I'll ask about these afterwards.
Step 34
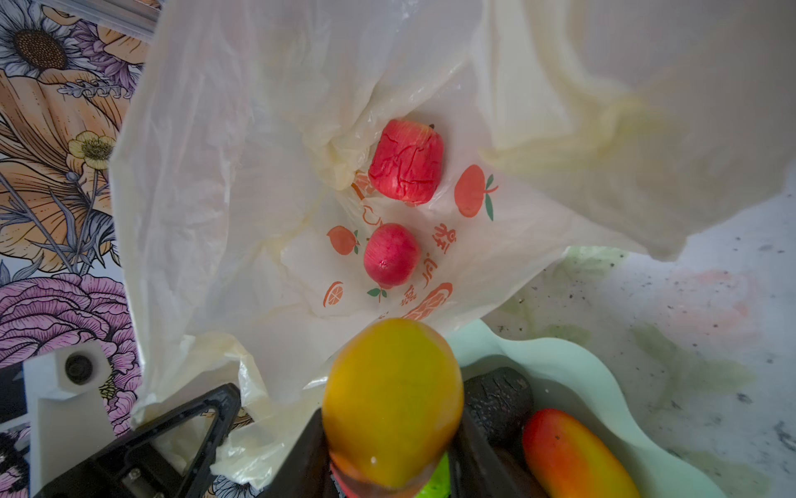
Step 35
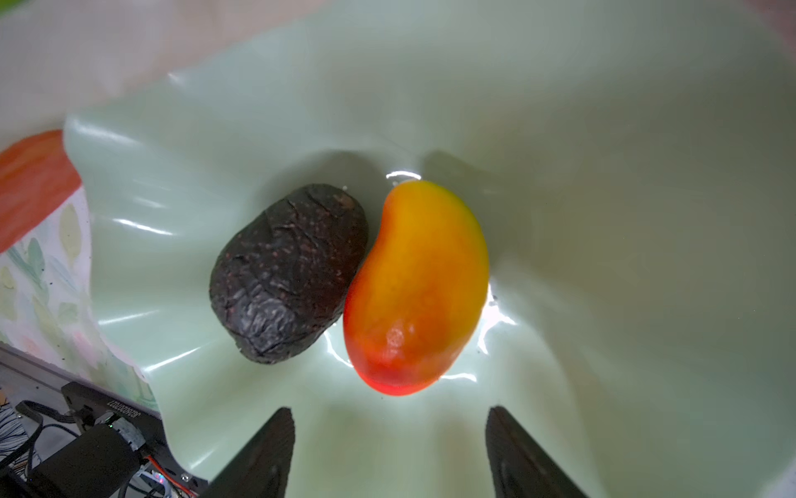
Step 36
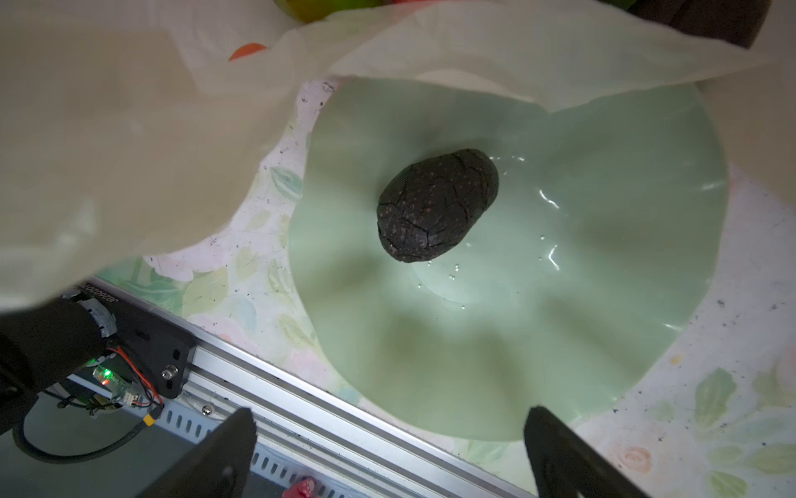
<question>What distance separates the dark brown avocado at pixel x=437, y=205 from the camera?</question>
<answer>15.3 cm.</answer>
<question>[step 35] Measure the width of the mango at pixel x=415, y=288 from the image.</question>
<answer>4.7 cm.</answer>
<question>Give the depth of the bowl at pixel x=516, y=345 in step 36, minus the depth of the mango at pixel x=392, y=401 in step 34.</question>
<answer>13.2 cm.</answer>
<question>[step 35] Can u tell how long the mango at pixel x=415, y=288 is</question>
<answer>7.4 cm.</answer>
